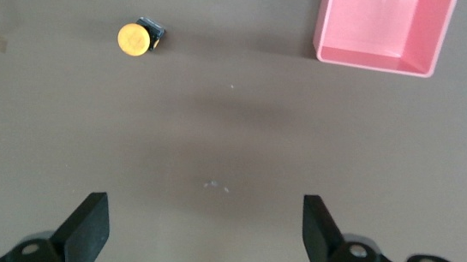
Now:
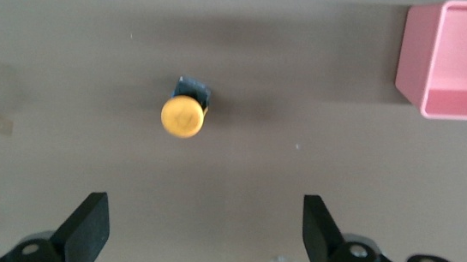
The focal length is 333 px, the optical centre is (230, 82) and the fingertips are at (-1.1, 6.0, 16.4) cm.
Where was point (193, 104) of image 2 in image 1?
[142, 31]
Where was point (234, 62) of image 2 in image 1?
[185, 10]
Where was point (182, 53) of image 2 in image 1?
out of view
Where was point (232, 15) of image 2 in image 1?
out of view
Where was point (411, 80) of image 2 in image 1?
[317, 35]
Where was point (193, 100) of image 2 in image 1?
[144, 29]
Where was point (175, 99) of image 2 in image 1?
[129, 25]
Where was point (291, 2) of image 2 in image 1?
out of view
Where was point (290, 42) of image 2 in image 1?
out of view
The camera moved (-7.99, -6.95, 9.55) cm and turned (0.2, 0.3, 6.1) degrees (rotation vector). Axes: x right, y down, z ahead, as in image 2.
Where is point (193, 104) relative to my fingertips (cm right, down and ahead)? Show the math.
Same point in image 1: (142, 31)
Lens distortion: small
Without the rotation = (142, 31) rotated by (-0.2, -0.3, -6.1) degrees = (135, 42)
Parallax in y = 42 - 104 = -62 px
Pixels from centre = 42 - 82 = -40 px
Depth = (focal length × move down - pixels from centre × move ahead) / parallax = (333 × (-6.95) - (-40) × 9.55) / (-62) = (-2314.35 - (-382)) / (-62) = -1932.35 / (-62) = 31.2 cm
Right of the camera = (x - centre x) × depth / focal length = (193 - 230) × 31.2 / 333 = -3.5 cm
Down from the camera = (y - centre y) × depth / focal length = (104 - 82) × 31.2 / 333 = 2.1 cm
Offset = (right, down, depth) - fingertips = (-3.5, 2.1, 31.2) - (-1.1, 6.0, 16.4) = (-2.4, -3.9, 14.8) cm
Between the fingers? no
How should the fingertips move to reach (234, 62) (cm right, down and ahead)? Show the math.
Same point in image 1: (185, 10)
Lens distortion: small
Without the rotation = (185, 10) rotated by (-0.2, -0.3, -6.1) degrees = (176, 16)
Parallax in x = 176 - 234 = -58 px
Pixels from centre = 176 - 230 = -54 px
Depth = (focal length × move right - pixels from centre × move ahead) / parallax = (333 × (-7.99) - (-54) × 9.55) / (-58) = (-2660.67 - (-515.7)) / (-58) = -2144.97 / (-58) = 37.0 cm
Right of the camera = (x - centre x) × depth / focal length = (234 - 230) × 37.0 / 333 = 0.4 cm
Down from the camera = (y - centre y) × depth / focal length = (62 - 82) × 37.0 / 333 = -2.2 cm
Offset = (right, down, depth) - fingertips = (0.4, -2.2, 37.0) - (-1.1, 6.0, 16.4) = (1.5, -8.2, 20.6) cm
Between the fingers? no
